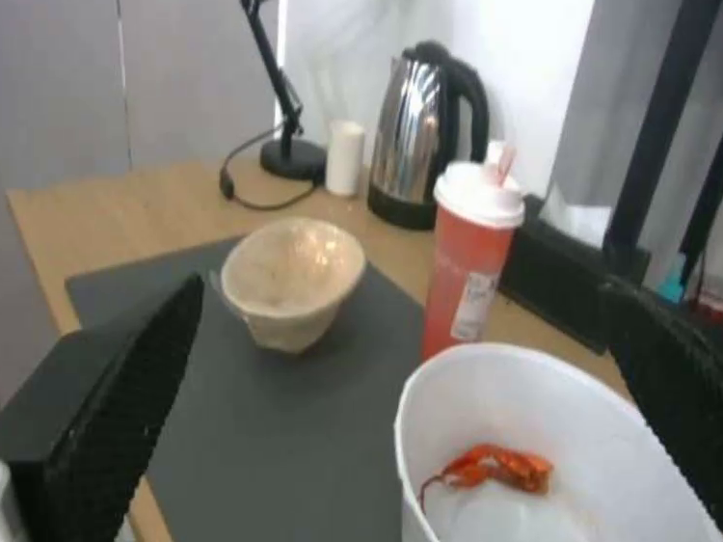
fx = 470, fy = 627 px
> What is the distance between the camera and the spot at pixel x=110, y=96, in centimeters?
roughly 119.7 centimeters
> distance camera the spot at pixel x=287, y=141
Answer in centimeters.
roughly 99.2 centimeters
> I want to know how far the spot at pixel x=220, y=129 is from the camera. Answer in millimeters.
roughly 1352 millimeters
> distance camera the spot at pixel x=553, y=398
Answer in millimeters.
roughly 441 millimeters
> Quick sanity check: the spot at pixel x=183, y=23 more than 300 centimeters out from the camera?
no
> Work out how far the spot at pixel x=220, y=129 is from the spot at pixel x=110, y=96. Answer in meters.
roughly 0.284 meters
